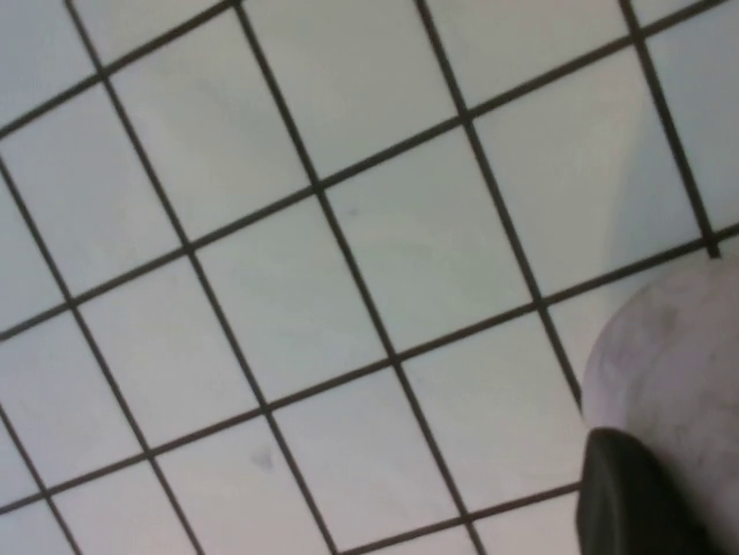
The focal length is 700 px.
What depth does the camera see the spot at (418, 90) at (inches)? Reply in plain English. The spot at (418, 90) is at a depth of 6.8 in.
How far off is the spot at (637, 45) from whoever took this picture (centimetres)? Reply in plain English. The range from the camera to the spot at (637, 45) is 16.1 cm.
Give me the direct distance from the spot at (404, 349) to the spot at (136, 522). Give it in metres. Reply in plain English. The spot at (404, 349) and the spot at (136, 522) sit about 0.102 m from each other.
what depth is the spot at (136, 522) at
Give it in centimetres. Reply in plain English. Measured from the camera, the spot at (136, 522) is 21.7 cm away.
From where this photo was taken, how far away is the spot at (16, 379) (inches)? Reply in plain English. Along the camera's viewing axis, the spot at (16, 379) is 8.4 in out.
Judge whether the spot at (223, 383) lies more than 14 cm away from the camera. Yes.
